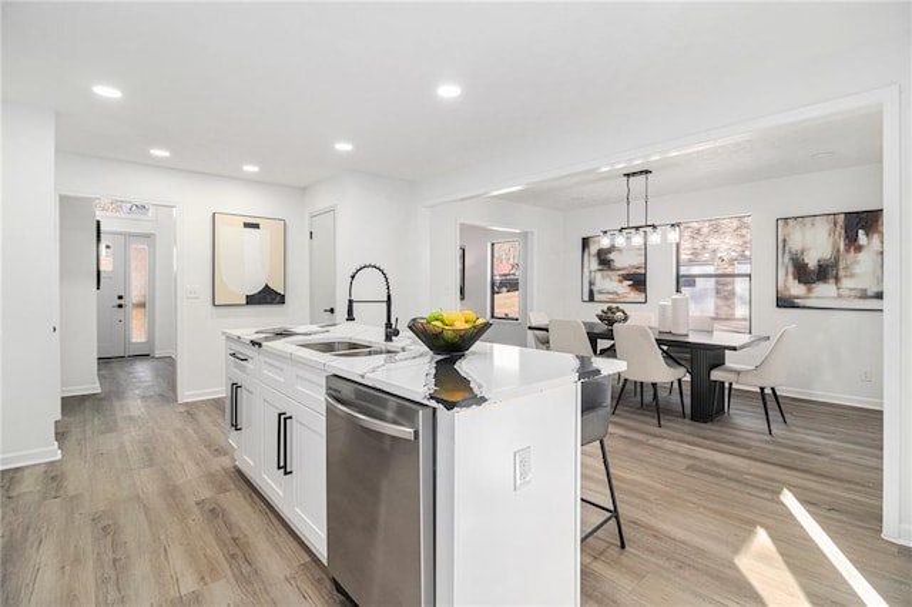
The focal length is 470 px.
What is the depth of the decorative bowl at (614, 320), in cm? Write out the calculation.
Opposite edges: (596, 318), (629, 317)
Actual size ≈ 33.7 cm
Apparent size = √((629 − 596)² + (318 − 317)²) = 33 px
Depth = focal length × actual size / apparent size = 470 × 33.7 / 33 = 480.0 cm
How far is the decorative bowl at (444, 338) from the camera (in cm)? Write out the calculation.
Opposite edges: (407, 325), (489, 329)
Actual size ≈ 34.5 cm
Apparent size = √((489 − 407)² + (329 − 325)²) = 82 px
Depth = focal length × actual size / apparent size = 470 × 34.5 / 82 = 197.7 cm
